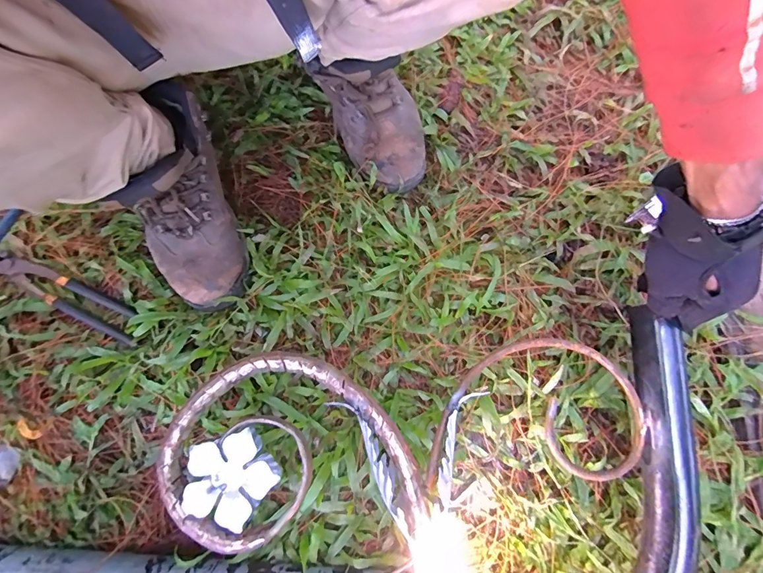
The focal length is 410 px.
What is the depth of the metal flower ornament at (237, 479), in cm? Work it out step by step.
Edge pixels: (239, 431), (239, 533)
True span ≈ 9.1 cm
Span in the image = 533 - 431 = 102 px
Distance = focal length · true span / span in the image = 410 · 9.1 / 102 = 36.6 cm
